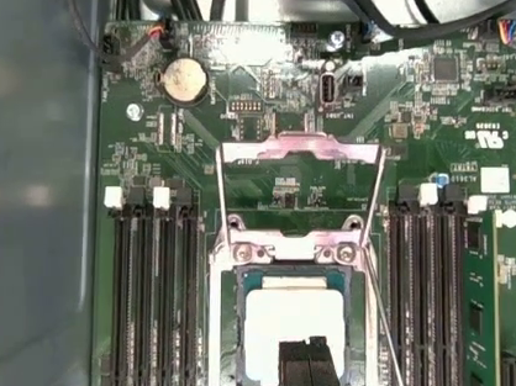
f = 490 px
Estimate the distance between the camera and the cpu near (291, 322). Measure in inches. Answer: 8.4
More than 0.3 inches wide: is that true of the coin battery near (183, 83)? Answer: Yes
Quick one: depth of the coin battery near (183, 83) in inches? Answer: 8.8
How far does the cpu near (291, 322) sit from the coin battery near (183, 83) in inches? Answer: 4.6
